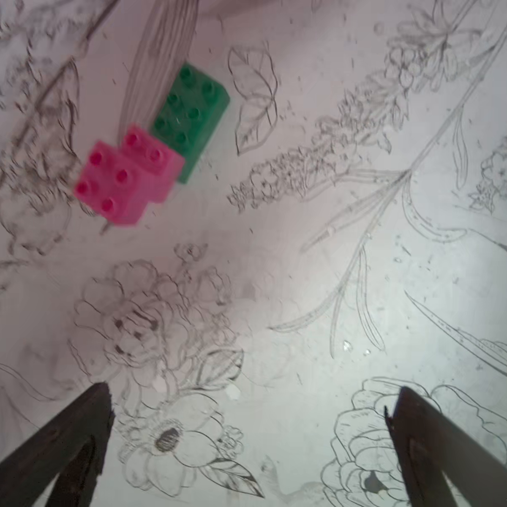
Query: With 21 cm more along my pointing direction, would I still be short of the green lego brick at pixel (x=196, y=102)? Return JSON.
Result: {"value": false}
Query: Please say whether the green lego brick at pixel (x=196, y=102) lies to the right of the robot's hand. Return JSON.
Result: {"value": false}
